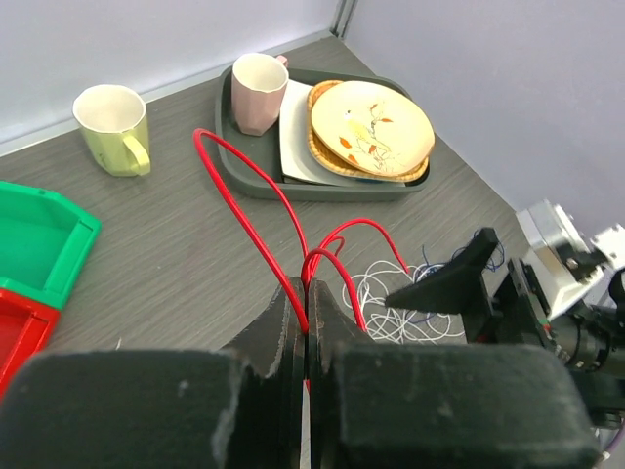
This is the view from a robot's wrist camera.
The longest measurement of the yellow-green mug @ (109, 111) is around 12 cm.
